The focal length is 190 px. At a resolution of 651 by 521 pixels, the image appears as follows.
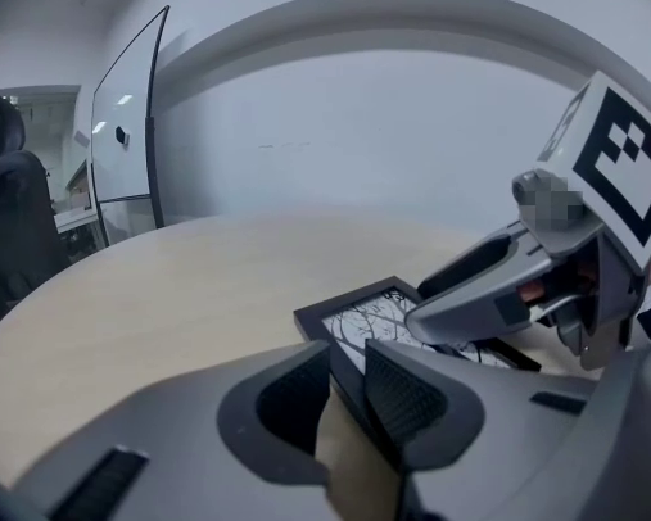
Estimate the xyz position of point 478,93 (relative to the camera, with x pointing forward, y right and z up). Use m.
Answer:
(0.365, 0.465, 0.518)

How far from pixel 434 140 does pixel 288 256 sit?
1.874 ft

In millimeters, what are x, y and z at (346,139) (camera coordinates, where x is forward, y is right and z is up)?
(583, 65, 414)

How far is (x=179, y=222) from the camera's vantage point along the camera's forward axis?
3.595ft

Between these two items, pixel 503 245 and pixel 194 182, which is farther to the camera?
pixel 194 182

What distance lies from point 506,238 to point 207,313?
28.9 cm

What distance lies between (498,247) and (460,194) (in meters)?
0.549

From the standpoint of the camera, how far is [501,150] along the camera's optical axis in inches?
16.27

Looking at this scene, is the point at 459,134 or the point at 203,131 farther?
the point at 203,131

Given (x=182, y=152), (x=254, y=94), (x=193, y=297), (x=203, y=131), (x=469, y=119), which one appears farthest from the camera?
(x=182, y=152)

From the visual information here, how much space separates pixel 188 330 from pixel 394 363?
193mm

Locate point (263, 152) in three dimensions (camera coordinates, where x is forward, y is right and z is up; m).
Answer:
(0.706, -0.257, 0.438)

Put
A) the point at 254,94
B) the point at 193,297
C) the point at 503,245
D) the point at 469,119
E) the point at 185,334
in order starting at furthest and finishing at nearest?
the point at 254,94
the point at 469,119
the point at 193,297
the point at 185,334
the point at 503,245

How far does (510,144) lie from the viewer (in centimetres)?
39.2

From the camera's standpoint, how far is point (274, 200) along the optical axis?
30.94 inches

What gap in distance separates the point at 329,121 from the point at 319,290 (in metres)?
0.621

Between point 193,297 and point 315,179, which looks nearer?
point 193,297

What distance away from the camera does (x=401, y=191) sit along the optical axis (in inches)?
23.38

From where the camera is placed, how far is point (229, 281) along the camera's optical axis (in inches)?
9.86

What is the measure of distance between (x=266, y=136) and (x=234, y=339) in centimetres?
77.4

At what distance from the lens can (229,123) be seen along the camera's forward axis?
69.9cm

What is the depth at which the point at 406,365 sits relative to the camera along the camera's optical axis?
0.263 feet

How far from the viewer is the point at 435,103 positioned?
1.420 feet
